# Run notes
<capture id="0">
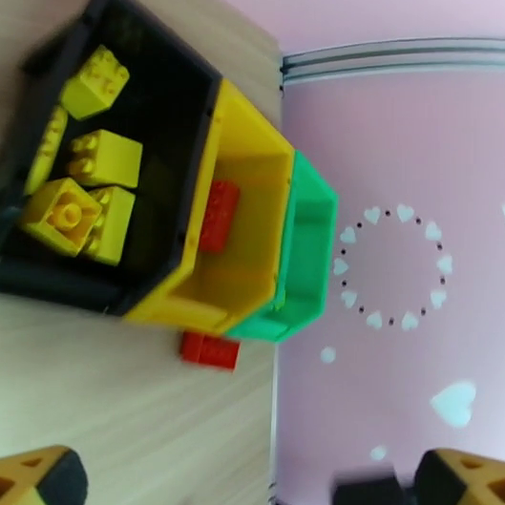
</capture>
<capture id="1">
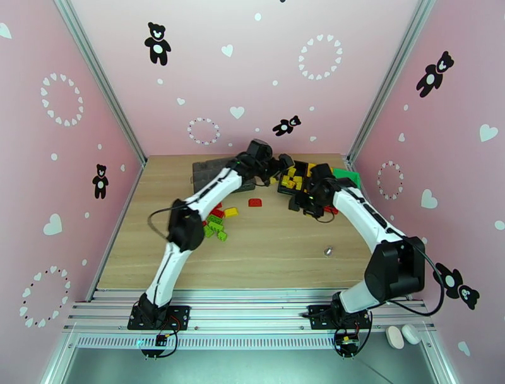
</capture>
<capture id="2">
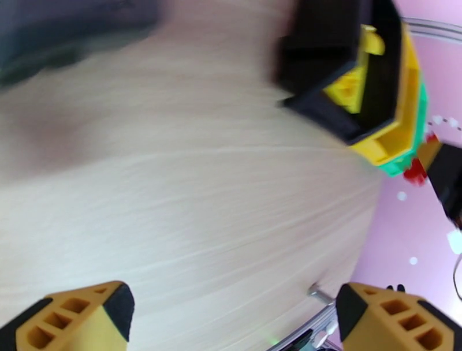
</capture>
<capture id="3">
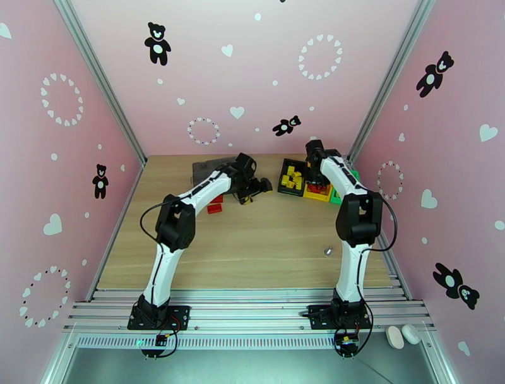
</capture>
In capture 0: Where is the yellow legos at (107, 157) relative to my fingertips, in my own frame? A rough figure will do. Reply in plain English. The fingertips will meet the yellow legos at (107, 157) after a gripper-frame move of 9 cm left, 4 cm up and 19 cm forward.
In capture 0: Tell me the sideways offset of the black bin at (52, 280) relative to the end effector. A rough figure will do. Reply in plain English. Taken left-right from the claw, the black bin at (52, 280) is located 11 cm left.
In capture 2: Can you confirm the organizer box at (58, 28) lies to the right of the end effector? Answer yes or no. No.
